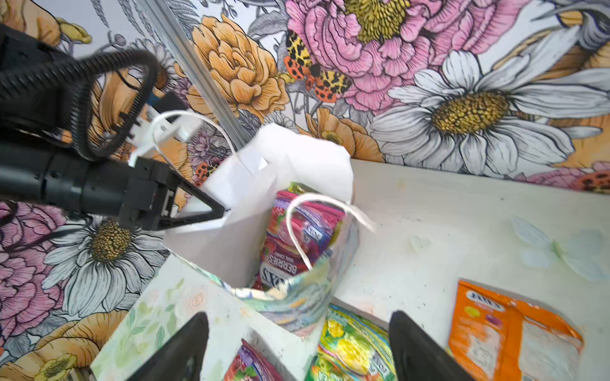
Reply with right or left: which side of the green packet at (x=354, y=353) is the orange packet at (x=511, y=342) on in the image?
right
Would the gripper fingertips undershoot the green packet at (x=354, y=353) given a forward move of 60 mm?
Yes
